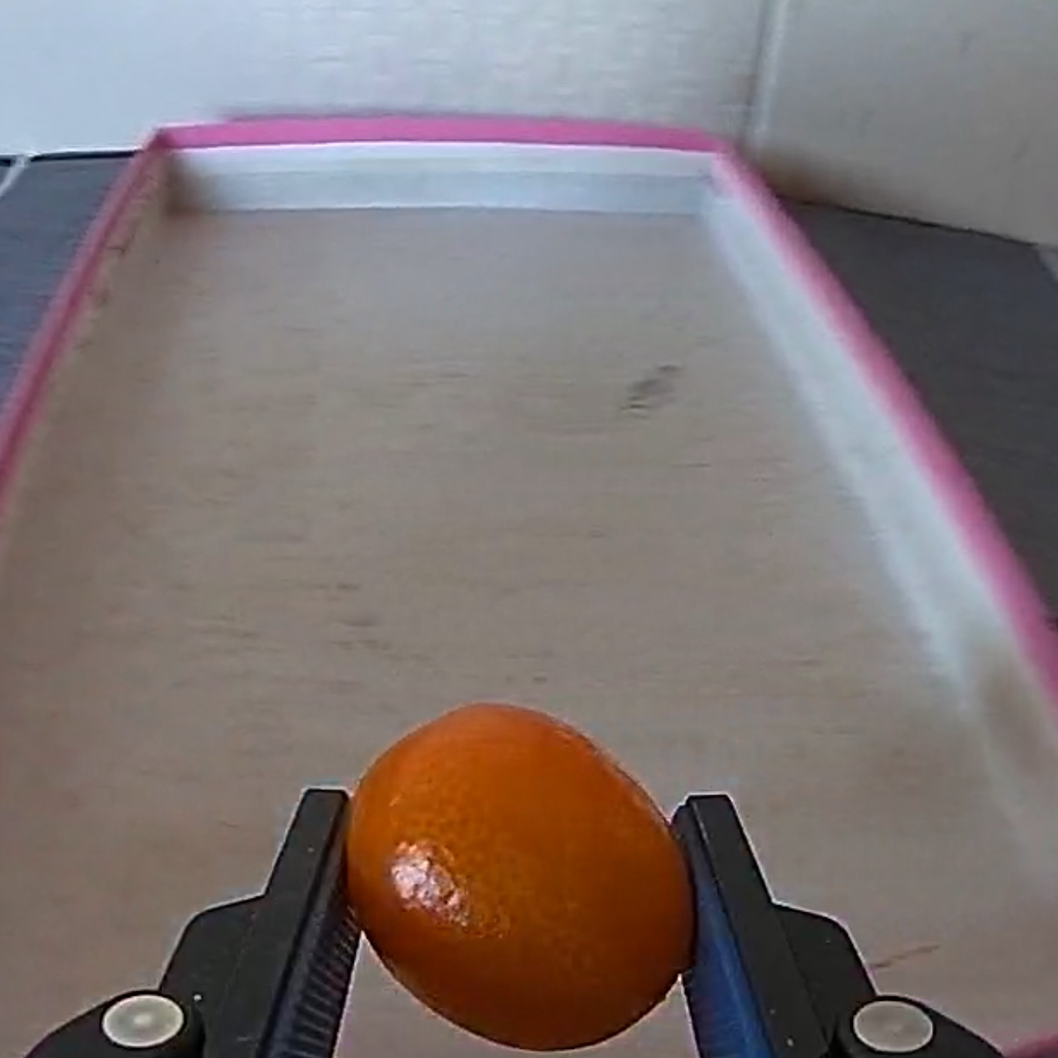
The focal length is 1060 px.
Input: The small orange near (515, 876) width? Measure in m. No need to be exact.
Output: Approximately 0.03 m.
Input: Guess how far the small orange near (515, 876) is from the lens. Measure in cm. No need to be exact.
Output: That's 10 cm.
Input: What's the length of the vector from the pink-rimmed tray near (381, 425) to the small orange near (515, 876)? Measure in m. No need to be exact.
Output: Around 0.16 m, point to point.
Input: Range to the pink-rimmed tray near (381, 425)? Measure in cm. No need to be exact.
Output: That's 25 cm.
